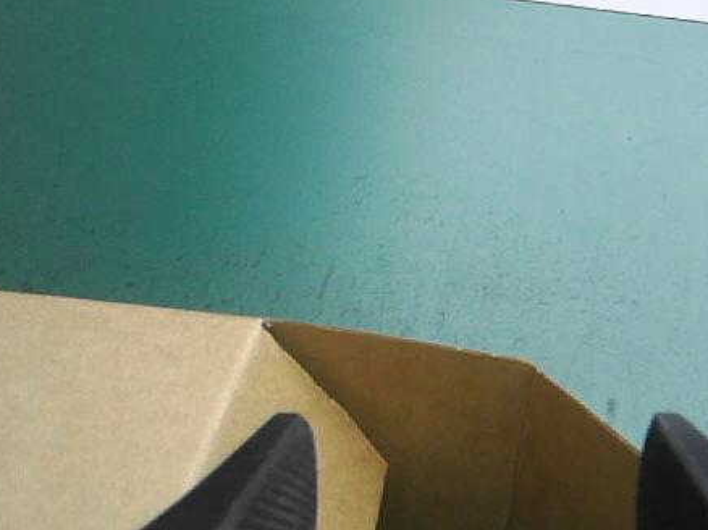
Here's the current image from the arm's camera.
> How far forward along the tool axis does the box @ <529, 511> sit relative to the gripper's fingertips? A rough figure will do. Tell me briefly.
21 cm more.
> Please state the horizontal and vertical adjustment that aligns the gripper's axis with the box @ <529, 511>. A rough figure will do. Answer in a sentence.
The offset is 3 cm to the right and 17 cm down.
